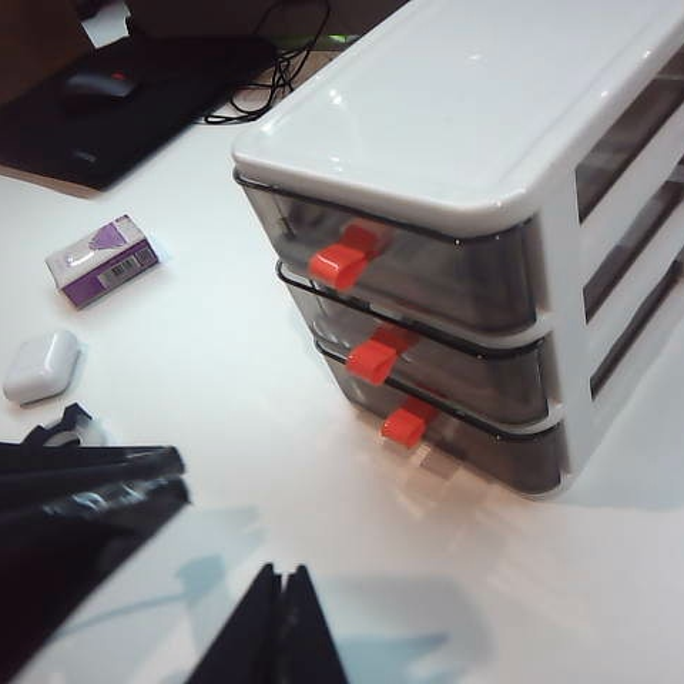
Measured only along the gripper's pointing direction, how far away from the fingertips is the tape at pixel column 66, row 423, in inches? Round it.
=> approx. 9 inches
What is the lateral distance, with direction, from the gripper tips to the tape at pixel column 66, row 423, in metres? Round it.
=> 0.16 metres left
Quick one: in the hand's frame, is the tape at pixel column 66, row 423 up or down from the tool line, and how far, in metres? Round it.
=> 0.16 metres down
